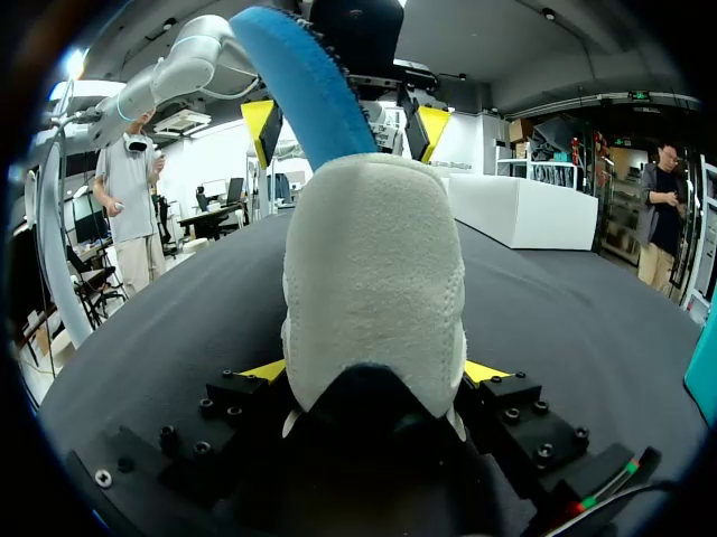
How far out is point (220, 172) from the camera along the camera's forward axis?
158.16 inches

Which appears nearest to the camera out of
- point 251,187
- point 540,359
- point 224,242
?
point 540,359

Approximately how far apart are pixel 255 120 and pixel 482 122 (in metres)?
5.364

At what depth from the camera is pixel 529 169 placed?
119.57 inches

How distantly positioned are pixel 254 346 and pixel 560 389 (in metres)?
0.234

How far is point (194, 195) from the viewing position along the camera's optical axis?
13.227 ft

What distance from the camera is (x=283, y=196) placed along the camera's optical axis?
333.3 centimetres

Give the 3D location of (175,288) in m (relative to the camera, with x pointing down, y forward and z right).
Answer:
(0.019, 0.257, -0.299)

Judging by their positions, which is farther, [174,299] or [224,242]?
[224,242]

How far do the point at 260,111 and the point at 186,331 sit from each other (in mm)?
207

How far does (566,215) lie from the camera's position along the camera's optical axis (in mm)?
379

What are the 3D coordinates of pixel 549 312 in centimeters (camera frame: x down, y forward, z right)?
(4.0, 20.0, 18.7)

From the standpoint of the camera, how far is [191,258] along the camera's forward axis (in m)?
0.384

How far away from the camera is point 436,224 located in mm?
64

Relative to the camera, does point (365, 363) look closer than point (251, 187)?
Yes

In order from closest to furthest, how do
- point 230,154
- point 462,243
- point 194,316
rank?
point 194,316 → point 462,243 → point 230,154

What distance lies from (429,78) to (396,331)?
187 millimetres

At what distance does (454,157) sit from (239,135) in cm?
458.6

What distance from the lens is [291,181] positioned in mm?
4332

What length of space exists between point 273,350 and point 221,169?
5.608 m

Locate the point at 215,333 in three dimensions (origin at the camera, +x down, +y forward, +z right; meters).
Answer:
(0.054, 0.175, -0.146)

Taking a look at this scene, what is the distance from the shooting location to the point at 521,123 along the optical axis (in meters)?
3.153

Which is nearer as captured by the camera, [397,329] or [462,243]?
[397,329]
